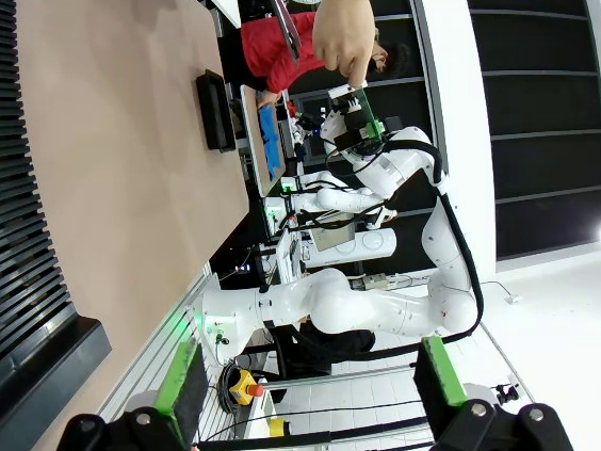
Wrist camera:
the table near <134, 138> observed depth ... 49.3 centimetres
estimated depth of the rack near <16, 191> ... 23.8 centimetres
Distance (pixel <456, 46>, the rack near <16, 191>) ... 506.0 centimetres
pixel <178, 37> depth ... 69.3 centimetres
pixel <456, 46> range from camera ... 422.9 centimetres
